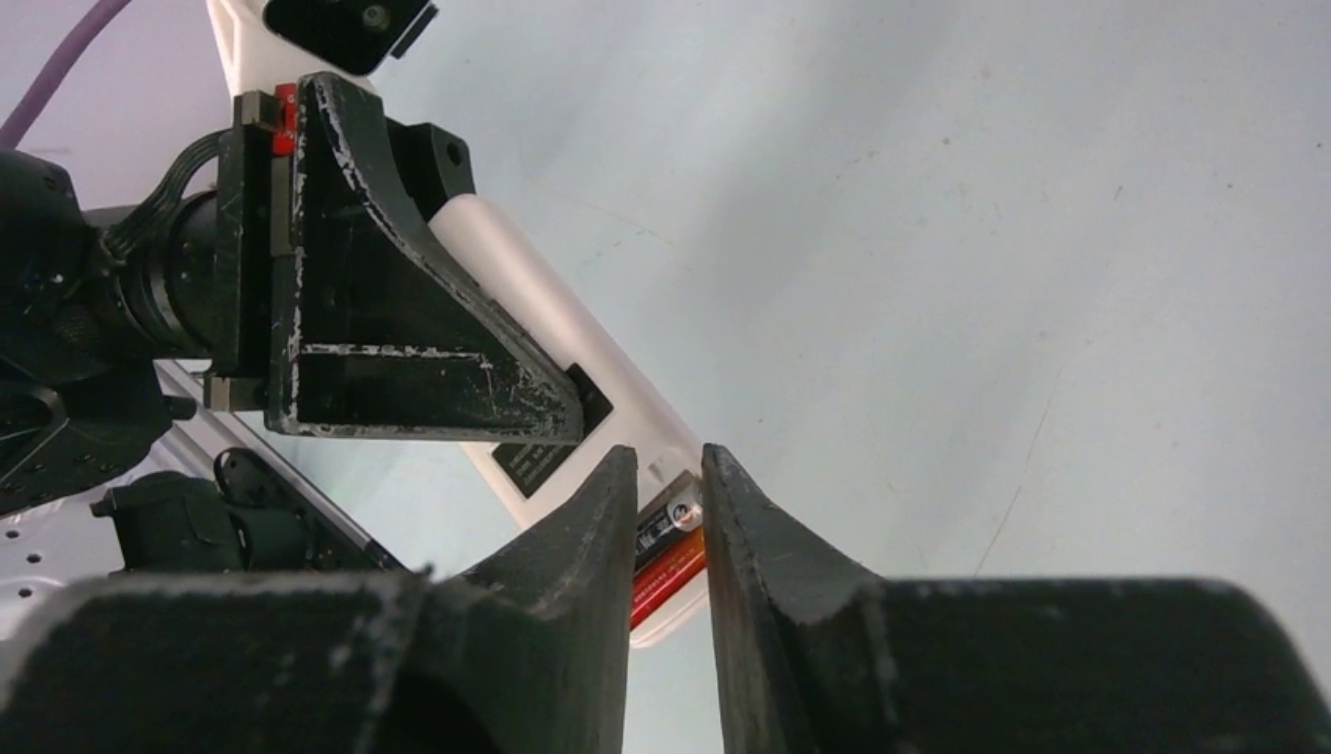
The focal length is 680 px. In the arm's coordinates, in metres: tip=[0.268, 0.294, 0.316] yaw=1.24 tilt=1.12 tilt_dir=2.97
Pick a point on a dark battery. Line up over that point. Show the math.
Dark battery: at (672, 519)
Where the gripper would land: (820, 500)
Error right in the picture ~ -0.006 m
Error up in the picture ~ -0.013 m
Picture right, in the arm's axes = (cos(yaw), sin(yaw)) = (cos(1.24), sin(1.24)) = (0.325, 0.946)
Picture up, in the arm's axes = (-sin(yaw), cos(yaw)) = (-0.946, 0.325)
Move = error right * picture right + error up * picture up = -0.006 * (0.325, 0.946) + (-0.013) * (-0.946, 0.325) = (0.010, -0.010) m
Goal = tip + move = (0.268, 0.294) + (0.010, -0.010) = (0.278, 0.284) m
Distance to move = sqrt(0.010**2 + (-0.010)**2) = 0.014 m
Lined up already (within 0.02 m)? 0.014 < 0.02, so yes
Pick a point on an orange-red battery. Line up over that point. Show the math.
Orange-red battery: at (667, 574)
Where the gripper would land: (820, 500)
Error right in the picture ~ -0.009 m
Error up in the picture ~ -0.027 m
Picture right, in the arm's axes = (cos(yaw), sin(yaw)) = (cos(1.24), sin(1.24)) = (0.325, 0.946)
Picture up, in the arm's axes = (-sin(yaw), cos(yaw)) = (-0.946, 0.325)
Move = error right * picture right + error up * picture up = -0.009 * (0.325, 0.946) + (-0.027) * (-0.946, 0.325) = (0.023, -0.017) m
Goal = tip + move = (0.268, 0.294) + (0.023, -0.017) = (0.291, 0.277) m
Distance to move = sqrt(0.023**2 + (-0.017)**2) = 0.029 m
Lined up already (within 0.02 m)? 0.029 >= 0.02, so no
